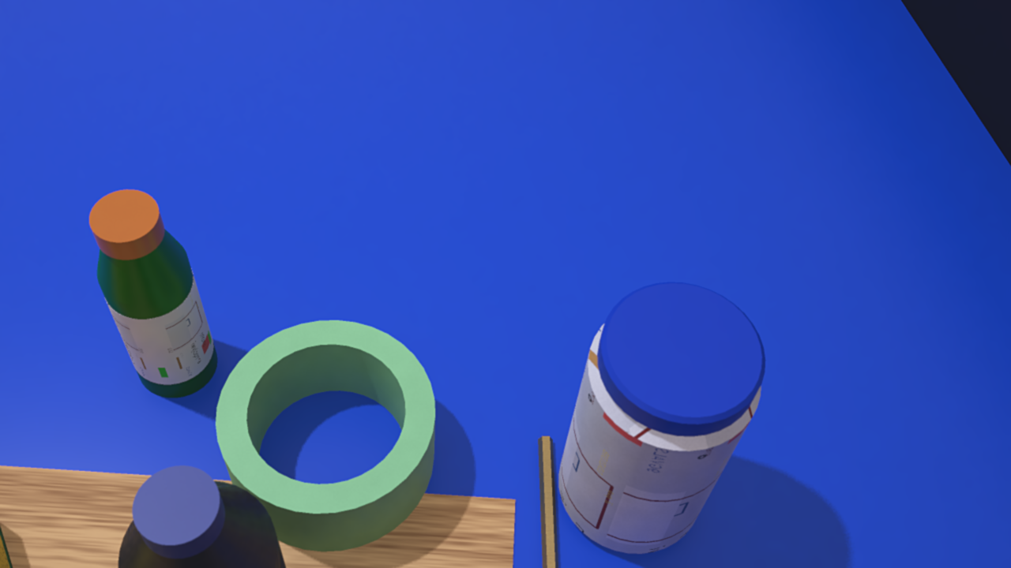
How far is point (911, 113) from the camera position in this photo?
0.730 meters

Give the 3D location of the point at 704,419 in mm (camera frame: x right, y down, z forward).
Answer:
(79, 54, 424)

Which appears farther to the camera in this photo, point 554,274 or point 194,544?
point 554,274

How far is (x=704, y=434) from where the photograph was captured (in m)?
0.432

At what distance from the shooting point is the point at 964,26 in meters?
0.731

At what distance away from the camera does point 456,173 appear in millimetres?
673

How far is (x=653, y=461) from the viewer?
0.447 m

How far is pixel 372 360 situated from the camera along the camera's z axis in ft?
1.776

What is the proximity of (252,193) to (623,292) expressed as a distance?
0.233 meters

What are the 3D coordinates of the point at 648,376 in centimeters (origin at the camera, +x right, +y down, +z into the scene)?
(5.8, 3.8, 43.2)

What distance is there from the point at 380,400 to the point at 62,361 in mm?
174

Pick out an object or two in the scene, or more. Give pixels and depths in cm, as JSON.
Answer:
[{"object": "jar", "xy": [659, 414], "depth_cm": 42.4}, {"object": "bottle", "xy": [152, 295], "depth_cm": 49.5}]

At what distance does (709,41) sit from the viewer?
758 mm

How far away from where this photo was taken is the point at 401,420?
0.556 m

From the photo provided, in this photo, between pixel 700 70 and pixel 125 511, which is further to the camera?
pixel 700 70

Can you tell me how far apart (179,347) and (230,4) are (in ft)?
1.024

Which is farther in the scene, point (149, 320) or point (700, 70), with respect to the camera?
point (700, 70)

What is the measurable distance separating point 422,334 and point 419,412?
3.55 inches
